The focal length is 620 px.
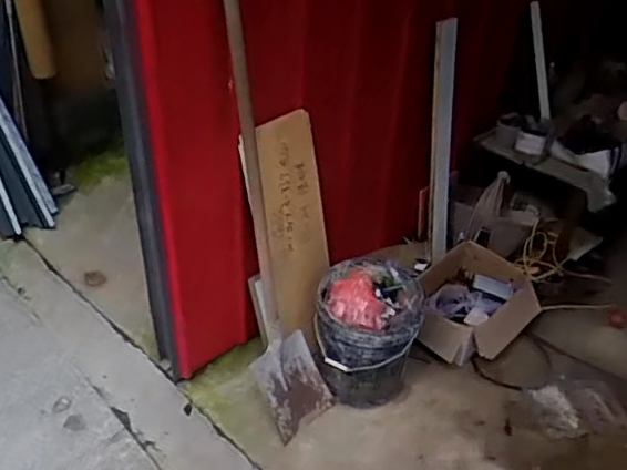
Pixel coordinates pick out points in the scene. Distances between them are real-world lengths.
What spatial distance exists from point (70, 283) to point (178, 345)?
2.179 feet

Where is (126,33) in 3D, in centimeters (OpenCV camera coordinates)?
(-41.9, -45.2, 139.1)

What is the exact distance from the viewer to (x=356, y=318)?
1722 mm

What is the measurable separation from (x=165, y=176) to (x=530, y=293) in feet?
4.54

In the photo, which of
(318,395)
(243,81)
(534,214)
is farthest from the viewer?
(534,214)

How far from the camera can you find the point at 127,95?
1.49 meters

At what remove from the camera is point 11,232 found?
99.71 inches

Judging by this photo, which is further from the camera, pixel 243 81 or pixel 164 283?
pixel 164 283

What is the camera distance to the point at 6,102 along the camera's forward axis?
2637mm

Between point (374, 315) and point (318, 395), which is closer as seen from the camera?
point (374, 315)

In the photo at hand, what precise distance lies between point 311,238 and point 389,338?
0.39 meters

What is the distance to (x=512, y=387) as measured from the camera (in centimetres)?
203.3

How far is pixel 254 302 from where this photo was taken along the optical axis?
2019 millimetres

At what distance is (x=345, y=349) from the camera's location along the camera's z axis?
1.76 m

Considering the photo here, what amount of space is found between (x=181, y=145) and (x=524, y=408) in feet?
4.40

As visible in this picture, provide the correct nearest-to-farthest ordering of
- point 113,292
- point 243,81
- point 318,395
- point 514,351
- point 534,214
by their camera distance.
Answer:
point 243,81, point 318,395, point 514,351, point 113,292, point 534,214

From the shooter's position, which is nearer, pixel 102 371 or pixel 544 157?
pixel 102 371

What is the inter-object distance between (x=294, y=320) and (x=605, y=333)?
1.24 meters

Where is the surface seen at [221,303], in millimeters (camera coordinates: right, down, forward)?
(-288, 212, 1926)

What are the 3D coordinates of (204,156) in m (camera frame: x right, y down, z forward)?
(-0.288, -0.206, 1.636)

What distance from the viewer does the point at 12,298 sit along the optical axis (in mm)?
2304

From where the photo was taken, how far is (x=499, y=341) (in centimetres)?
209.7

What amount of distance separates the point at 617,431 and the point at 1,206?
2.42 m
